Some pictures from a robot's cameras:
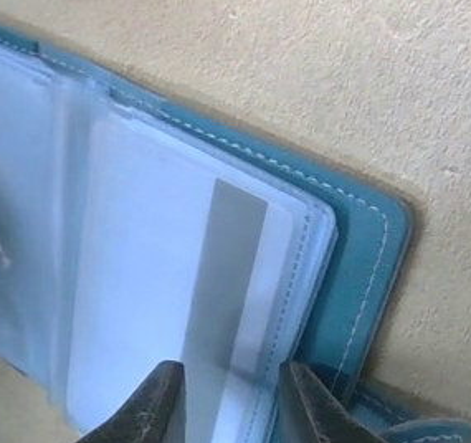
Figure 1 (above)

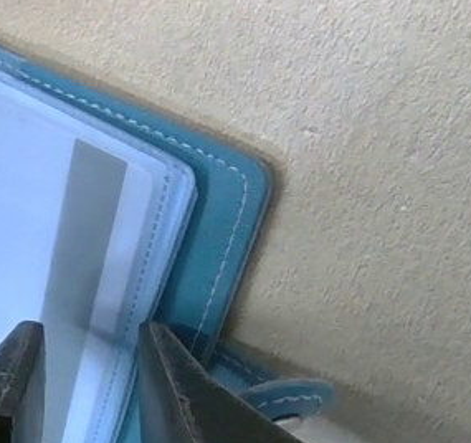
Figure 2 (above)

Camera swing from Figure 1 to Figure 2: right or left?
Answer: right
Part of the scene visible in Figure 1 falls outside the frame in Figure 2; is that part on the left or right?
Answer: left
